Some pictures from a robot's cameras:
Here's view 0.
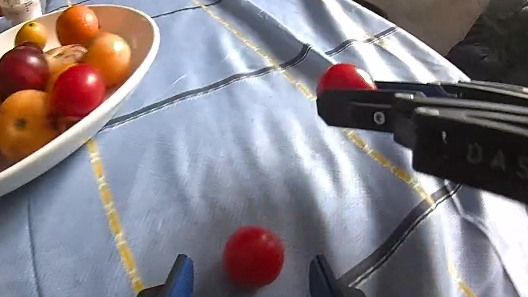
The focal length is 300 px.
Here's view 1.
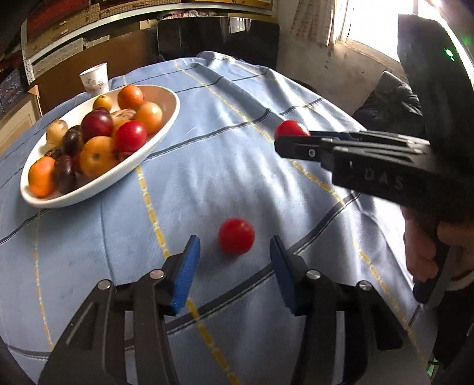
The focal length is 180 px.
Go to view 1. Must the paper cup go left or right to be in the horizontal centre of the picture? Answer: Right.
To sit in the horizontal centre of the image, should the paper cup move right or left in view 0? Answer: Right.
